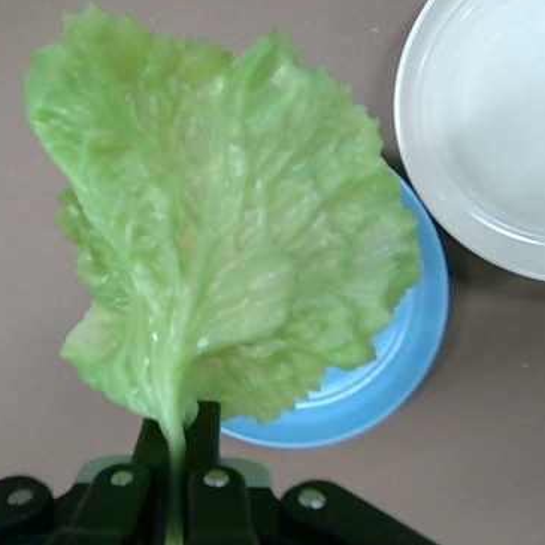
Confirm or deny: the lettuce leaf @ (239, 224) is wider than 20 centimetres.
Nope
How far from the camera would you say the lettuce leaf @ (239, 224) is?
About 133 millimetres
